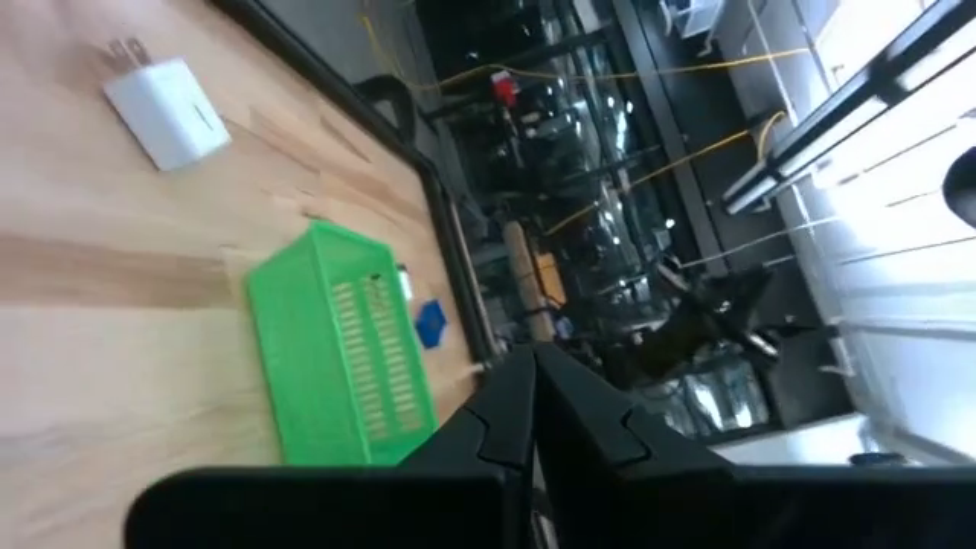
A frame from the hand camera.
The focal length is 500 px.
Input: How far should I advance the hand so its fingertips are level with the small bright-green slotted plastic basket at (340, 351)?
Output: 13.8 centimeters
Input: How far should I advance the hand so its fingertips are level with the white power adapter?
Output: 15.3 centimeters
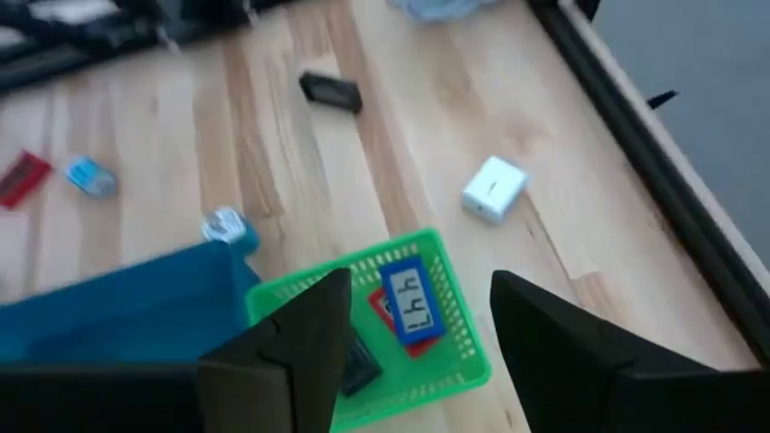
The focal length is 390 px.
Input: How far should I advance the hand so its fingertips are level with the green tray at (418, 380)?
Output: 14.4 centimeters
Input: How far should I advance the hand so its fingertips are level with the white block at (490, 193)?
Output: 22.2 centimeters
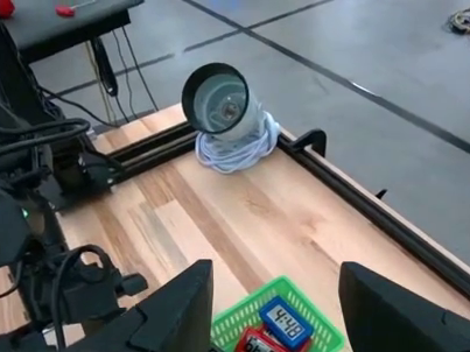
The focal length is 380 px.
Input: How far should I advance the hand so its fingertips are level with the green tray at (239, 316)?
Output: 29.1 centimeters
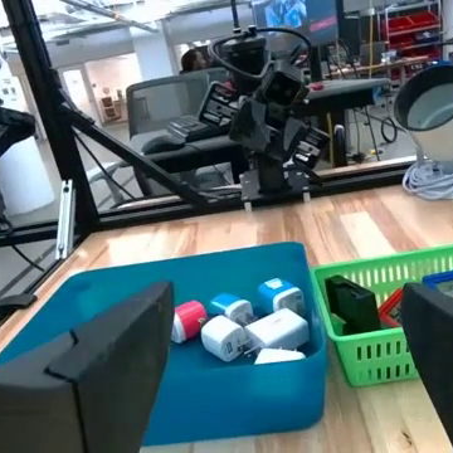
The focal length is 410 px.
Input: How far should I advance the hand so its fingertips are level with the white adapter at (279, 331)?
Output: 20.8 centimeters
